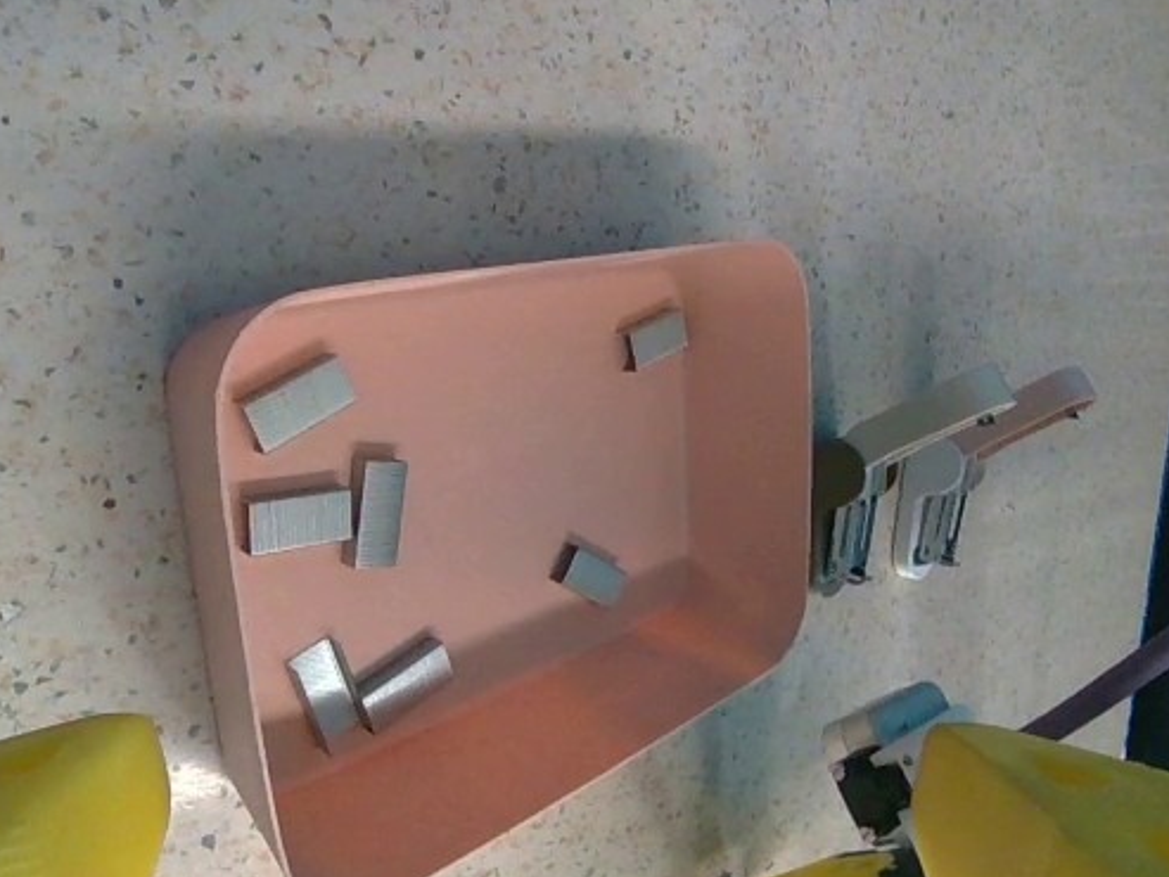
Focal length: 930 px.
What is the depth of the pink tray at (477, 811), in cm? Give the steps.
Real size ≈ 13.5 cm
Opposite edges: (476, 271), (550, 804)
Apparent size = √((550 − 476)² + (804 − 271)²) = 538 px
Distance = focal length × real size / apparent size = 930 × 13.5 / 538 = 23.3 cm
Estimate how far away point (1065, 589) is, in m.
0.573
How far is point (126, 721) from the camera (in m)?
0.086
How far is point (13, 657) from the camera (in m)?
0.182
